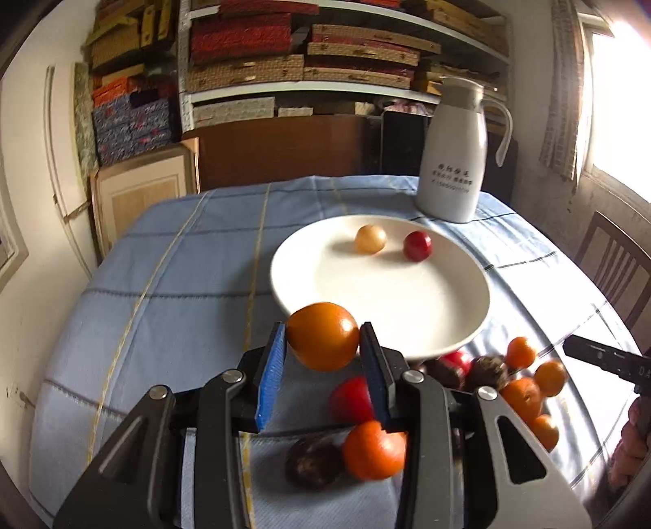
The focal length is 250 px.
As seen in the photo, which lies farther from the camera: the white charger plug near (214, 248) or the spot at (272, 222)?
Not in frame.

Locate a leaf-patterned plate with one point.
Can't see any leaf-patterned plate.

